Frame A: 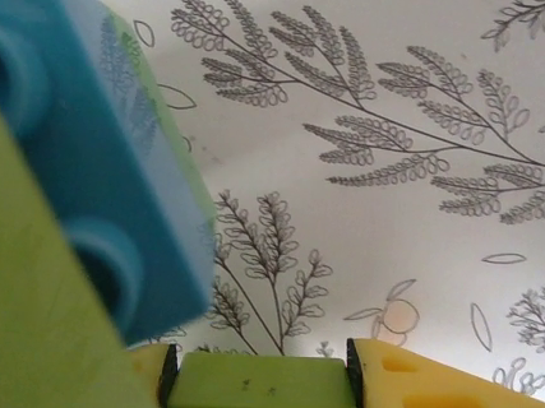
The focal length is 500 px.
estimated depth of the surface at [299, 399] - 8.1 cm
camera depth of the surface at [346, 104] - 11.5 cm
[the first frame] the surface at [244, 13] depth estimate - 10.9 cm
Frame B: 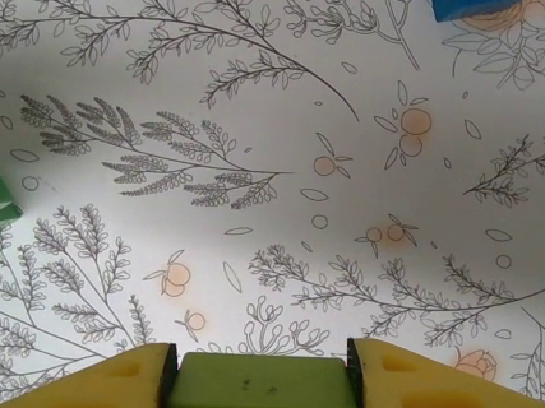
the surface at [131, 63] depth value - 19.6 cm
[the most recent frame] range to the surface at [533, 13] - 20.9 cm
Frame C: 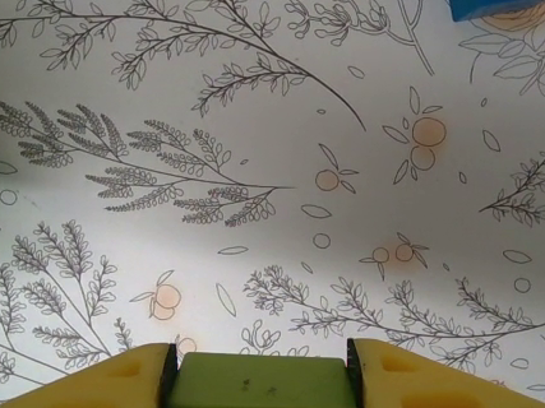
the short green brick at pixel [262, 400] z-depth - 8.1 cm
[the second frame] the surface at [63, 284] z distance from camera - 19.7 cm
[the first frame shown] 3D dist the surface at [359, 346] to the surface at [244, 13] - 7.3 cm
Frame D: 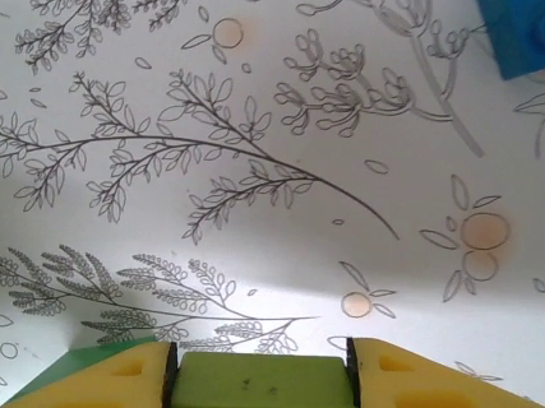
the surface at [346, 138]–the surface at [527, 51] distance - 5.1 cm
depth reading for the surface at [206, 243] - 15.5 cm
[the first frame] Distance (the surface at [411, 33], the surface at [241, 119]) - 4.4 cm
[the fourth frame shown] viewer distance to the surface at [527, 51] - 12.0 cm
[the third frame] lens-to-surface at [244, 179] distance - 18.5 cm
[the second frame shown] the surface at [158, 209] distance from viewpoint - 19.9 cm
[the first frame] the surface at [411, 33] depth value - 11.3 cm
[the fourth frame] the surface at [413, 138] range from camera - 14.3 cm
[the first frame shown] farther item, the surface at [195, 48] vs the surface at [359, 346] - The surface at [195, 48]
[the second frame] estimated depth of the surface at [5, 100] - 19.2 cm
